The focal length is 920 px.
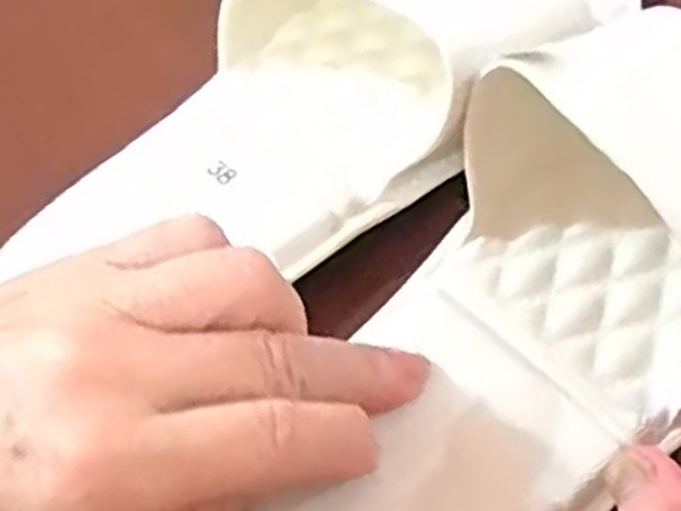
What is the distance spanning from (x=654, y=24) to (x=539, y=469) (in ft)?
0.436

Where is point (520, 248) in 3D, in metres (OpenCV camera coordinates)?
(0.053, -0.002, 0.268)

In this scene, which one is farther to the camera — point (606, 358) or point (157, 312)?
point (606, 358)

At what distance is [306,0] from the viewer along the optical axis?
13.08 inches

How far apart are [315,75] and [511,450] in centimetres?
15.0

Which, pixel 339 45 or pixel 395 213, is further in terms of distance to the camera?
pixel 339 45

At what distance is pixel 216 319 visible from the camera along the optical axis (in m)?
0.210

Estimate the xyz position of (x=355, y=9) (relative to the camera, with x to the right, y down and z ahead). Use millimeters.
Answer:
(6, -87, 330)

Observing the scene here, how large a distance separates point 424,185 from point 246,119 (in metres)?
0.064

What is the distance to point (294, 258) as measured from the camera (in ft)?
0.893

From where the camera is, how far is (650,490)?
193 millimetres

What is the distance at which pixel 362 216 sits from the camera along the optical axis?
280mm

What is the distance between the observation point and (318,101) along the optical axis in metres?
0.310

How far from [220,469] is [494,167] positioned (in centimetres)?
12.8

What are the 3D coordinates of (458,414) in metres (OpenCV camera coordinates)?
(0.031, 0.042, 0.239)

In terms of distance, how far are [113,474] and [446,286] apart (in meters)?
0.115

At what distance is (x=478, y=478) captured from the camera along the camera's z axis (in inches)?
9.03

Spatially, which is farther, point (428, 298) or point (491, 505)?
point (428, 298)

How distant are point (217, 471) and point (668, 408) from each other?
0.121 meters

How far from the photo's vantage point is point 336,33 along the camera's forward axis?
0.326 meters

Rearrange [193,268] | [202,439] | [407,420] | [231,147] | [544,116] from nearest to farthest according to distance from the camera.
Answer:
[202,439], [193,268], [407,420], [544,116], [231,147]

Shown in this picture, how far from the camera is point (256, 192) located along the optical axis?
28.4 cm

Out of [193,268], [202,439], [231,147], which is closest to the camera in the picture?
[202,439]
